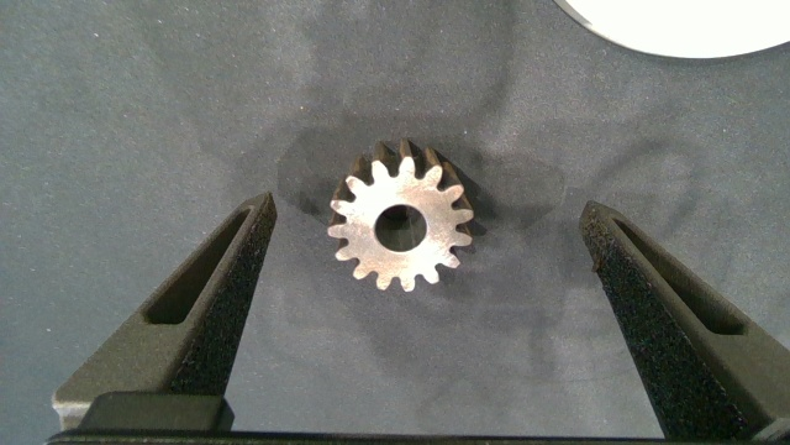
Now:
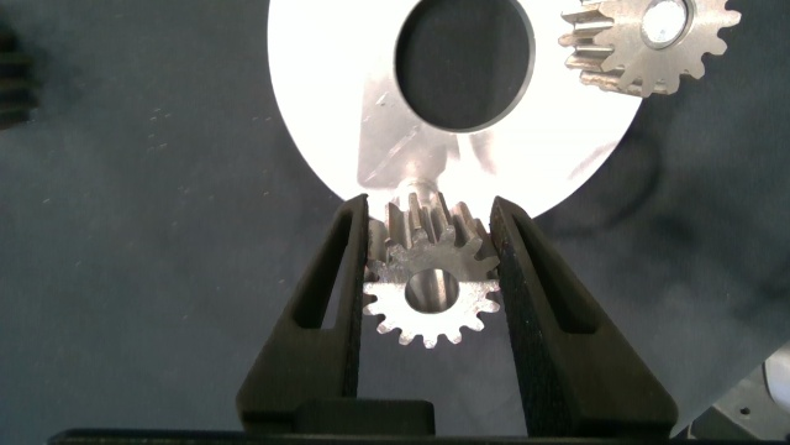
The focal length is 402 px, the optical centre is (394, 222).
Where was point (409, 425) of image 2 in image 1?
on the gripper
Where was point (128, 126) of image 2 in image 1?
out of view
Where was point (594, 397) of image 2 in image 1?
on the gripper
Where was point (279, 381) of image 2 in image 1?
on the gripper
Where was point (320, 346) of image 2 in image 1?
on the gripper
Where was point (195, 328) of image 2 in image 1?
[250, 172]
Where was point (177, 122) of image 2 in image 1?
out of view
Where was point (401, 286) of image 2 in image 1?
moved
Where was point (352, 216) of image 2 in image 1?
on the gripper
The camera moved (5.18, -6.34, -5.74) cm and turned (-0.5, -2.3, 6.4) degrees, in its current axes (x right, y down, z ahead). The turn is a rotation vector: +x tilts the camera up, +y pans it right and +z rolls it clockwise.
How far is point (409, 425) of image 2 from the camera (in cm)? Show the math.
Match in image 1: it moves with the camera, so can't triangulate
Depth by eye ≈ 5.9 cm
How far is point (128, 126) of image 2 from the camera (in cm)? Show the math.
Match in image 1: out of view, so can't triangulate
Depth by eye ≈ 15.2 cm
